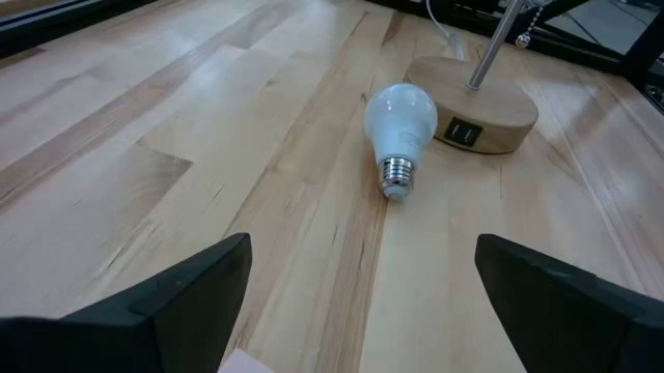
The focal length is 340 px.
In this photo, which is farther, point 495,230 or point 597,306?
point 495,230

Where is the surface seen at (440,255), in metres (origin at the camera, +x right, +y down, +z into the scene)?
(0.070, 0.044, 0.223)

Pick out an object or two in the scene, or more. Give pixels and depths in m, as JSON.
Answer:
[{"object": "small white pear-shaped lightbulb", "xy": [400, 128], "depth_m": 0.248}]

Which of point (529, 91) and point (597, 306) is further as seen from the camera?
point (529, 91)

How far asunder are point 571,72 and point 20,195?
71.3 cm

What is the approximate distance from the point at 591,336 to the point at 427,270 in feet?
0.492

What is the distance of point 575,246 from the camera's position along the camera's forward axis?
0.257 meters

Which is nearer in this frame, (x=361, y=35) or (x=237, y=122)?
(x=237, y=122)

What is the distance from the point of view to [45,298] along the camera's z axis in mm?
157

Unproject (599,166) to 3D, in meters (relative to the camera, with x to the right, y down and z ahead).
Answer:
(0.280, -0.025, 0.352)

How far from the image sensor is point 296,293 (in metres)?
0.184

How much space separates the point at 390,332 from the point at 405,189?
3.81 inches

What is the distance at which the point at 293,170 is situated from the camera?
0.251 m

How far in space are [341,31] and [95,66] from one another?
1.005ft

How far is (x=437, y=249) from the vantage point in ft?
0.743

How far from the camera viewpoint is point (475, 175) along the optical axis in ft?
0.965

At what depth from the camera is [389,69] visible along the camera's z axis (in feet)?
1.357

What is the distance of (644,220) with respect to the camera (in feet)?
0.983
